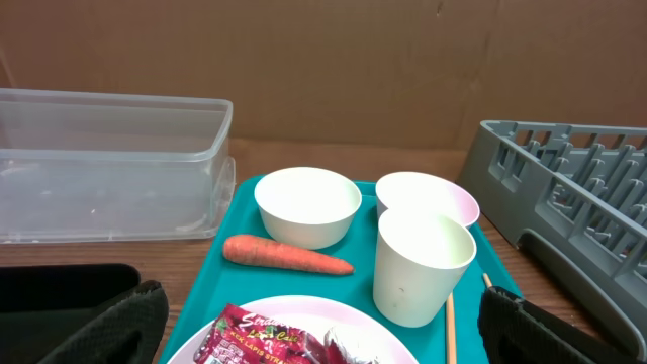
**Question:** how far ahead of the gripper tips is the wrapper at column 273, row 335 along its axis
(in m)
**Answer:** 0.096

**Question:** Please give the horizontal and the vertical move that line up the jaws with the wrapper at column 273, row 335. (in m)
**Answer:** left 0.037, then down 0.135

